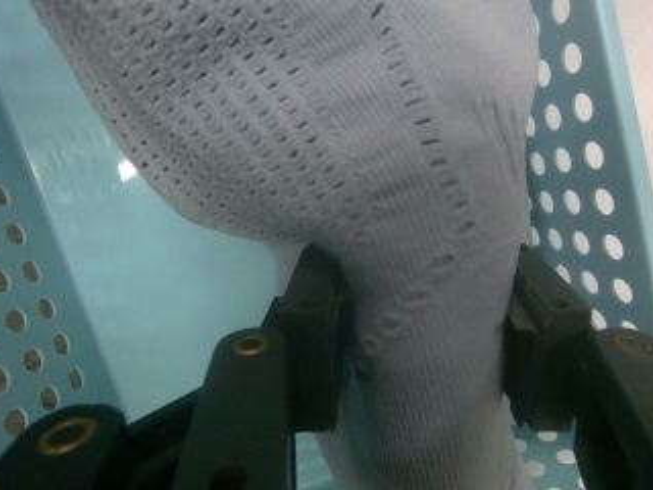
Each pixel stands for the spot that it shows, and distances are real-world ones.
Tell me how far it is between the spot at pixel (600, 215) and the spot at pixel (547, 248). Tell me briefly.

About 38 millimeters.

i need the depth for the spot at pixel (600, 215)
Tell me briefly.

The depth is 133 millimeters.

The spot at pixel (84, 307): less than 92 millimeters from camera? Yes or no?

No

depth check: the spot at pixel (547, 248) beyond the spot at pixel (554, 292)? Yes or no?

Yes

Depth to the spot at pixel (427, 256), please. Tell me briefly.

Approximately 83 millimeters.

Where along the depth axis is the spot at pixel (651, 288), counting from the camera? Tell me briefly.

121 millimeters or so.

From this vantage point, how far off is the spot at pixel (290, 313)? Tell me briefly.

The depth is 75 millimeters.

